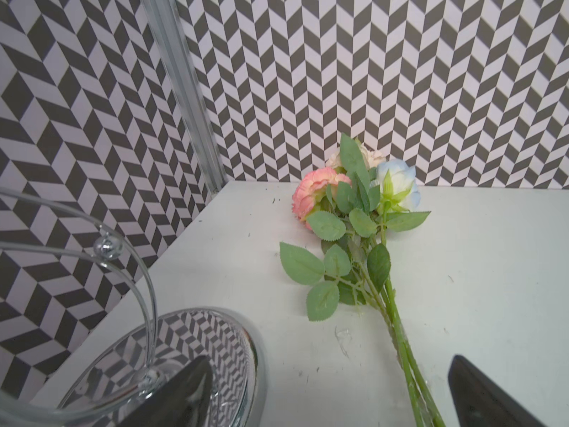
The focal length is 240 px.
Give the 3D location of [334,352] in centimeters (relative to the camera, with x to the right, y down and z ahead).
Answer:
(4.8, 12.2, 21.7)

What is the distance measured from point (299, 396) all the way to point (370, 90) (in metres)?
0.395

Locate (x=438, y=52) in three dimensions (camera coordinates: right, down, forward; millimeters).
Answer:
(225, -220, 332)

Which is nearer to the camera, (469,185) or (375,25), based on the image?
(375,25)

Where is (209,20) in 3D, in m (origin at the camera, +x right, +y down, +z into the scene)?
(-0.111, -0.272, 0.381)

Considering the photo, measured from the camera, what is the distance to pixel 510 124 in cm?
35.8

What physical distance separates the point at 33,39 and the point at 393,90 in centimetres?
42.9

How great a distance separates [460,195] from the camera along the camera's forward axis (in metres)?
0.396

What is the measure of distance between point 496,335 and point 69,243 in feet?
1.488

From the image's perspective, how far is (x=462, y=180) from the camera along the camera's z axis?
1.372 feet

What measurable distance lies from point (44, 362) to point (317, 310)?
0.973ft

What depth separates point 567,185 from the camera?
1.249ft

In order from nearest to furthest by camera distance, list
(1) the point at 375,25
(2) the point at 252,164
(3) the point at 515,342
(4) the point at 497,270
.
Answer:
(3) the point at 515,342
(4) the point at 497,270
(1) the point at 375,25
(2) the point at 252,164

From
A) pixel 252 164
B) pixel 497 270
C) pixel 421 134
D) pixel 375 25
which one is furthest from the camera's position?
pixel 252 164

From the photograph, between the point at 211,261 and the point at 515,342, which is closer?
the point at 515,342

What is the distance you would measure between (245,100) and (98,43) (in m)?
0.196

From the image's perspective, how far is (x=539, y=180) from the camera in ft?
1.271

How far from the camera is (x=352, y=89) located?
38.2 centimetres

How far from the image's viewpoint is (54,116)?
0.900 feet

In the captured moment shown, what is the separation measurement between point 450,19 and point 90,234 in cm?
53.5

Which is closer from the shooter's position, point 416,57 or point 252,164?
point 416,57

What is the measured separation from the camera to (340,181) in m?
0.303

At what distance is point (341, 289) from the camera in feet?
0.833
